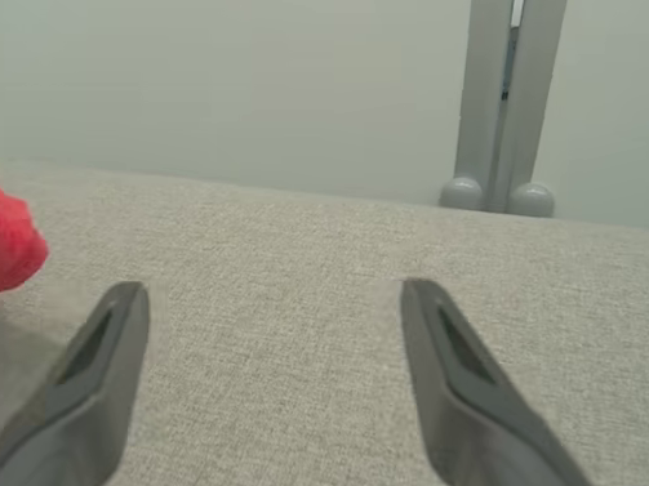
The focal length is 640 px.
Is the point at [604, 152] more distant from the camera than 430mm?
Yes.
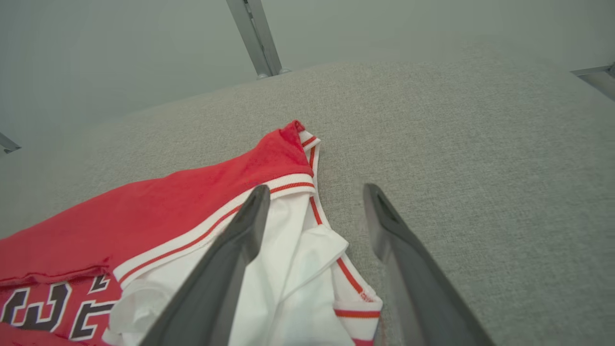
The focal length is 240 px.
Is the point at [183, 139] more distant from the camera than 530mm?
No.
